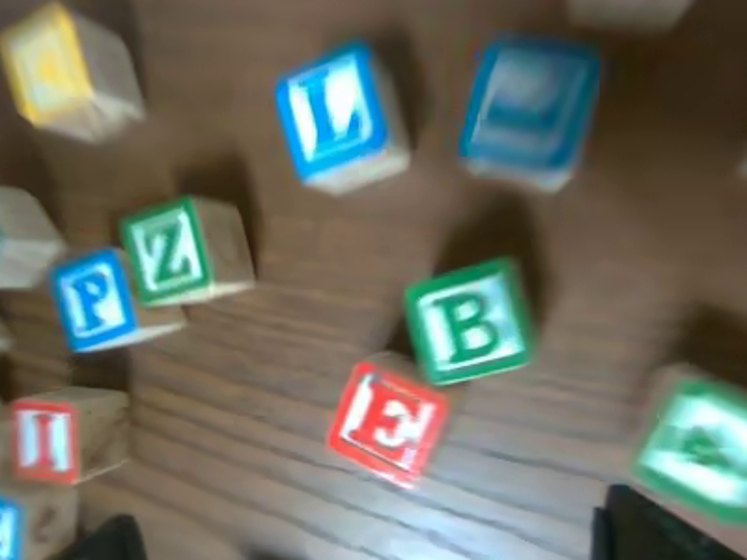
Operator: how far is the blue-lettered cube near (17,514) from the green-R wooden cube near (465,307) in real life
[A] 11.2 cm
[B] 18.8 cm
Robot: [B] 18.8 cm
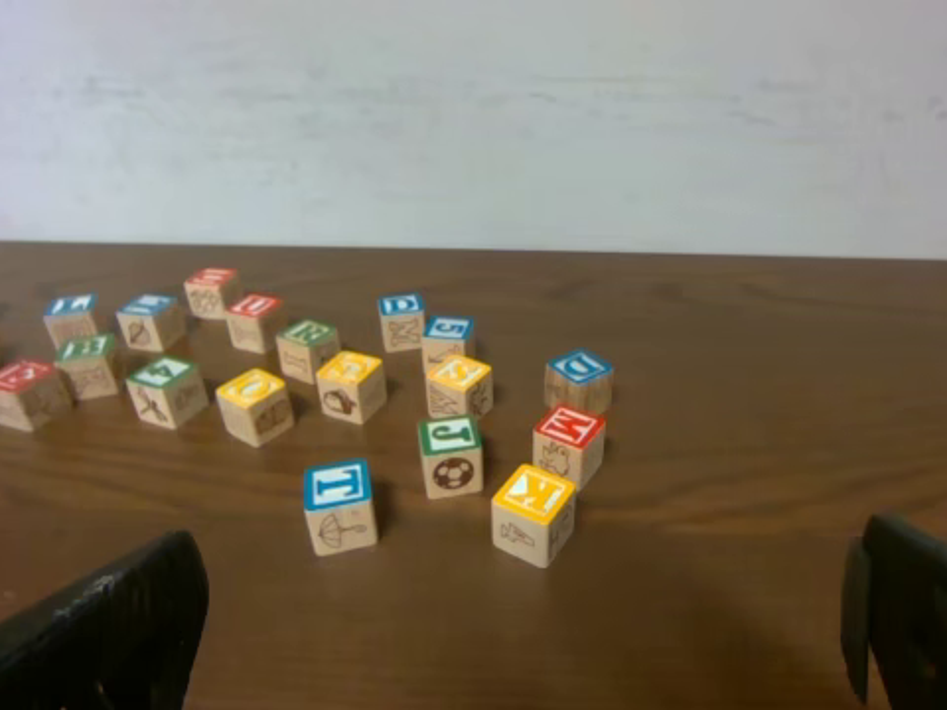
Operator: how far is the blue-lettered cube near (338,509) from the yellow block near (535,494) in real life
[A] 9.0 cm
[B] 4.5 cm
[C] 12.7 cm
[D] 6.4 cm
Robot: [A] 9.0 cm
